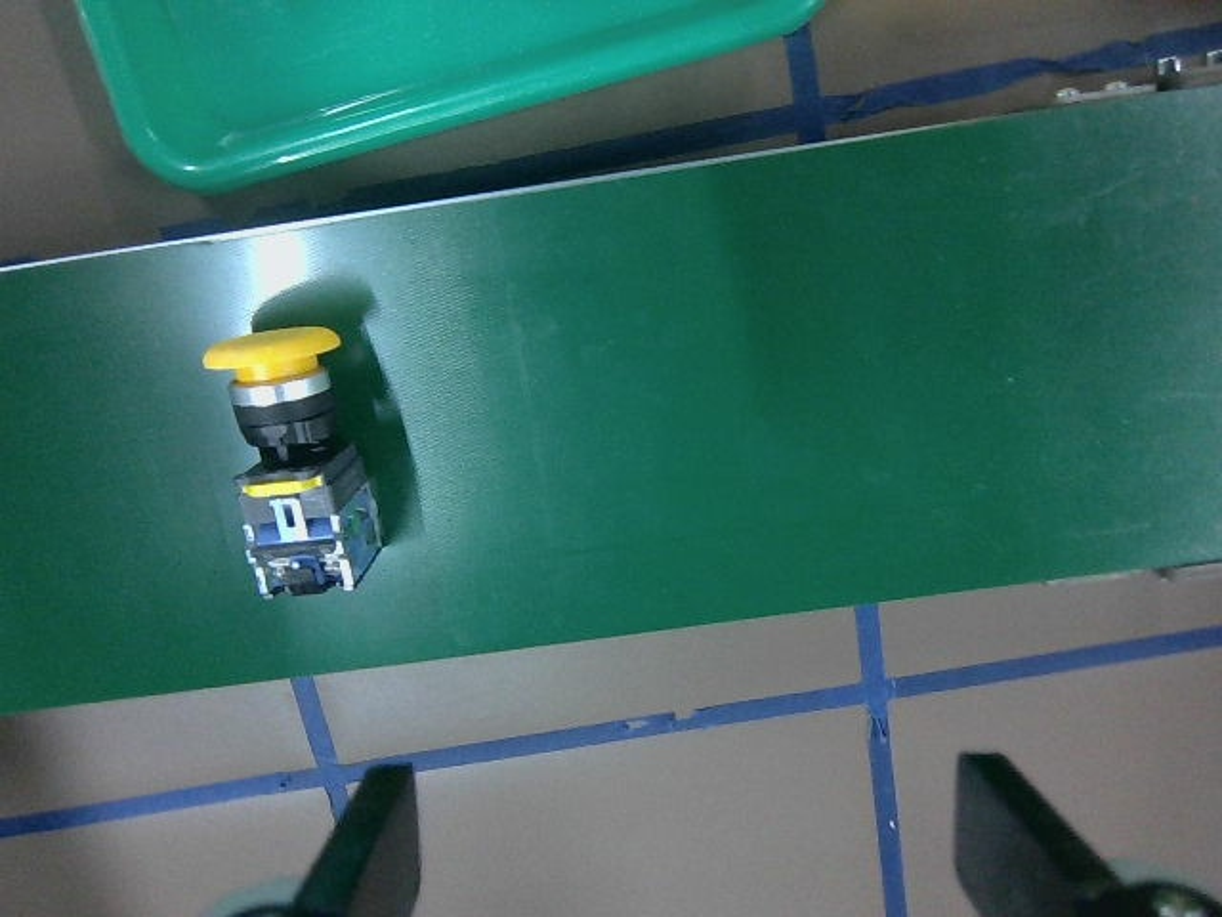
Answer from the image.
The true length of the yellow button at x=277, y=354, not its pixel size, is four centimetres.
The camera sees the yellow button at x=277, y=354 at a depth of twenty-six centimetres.
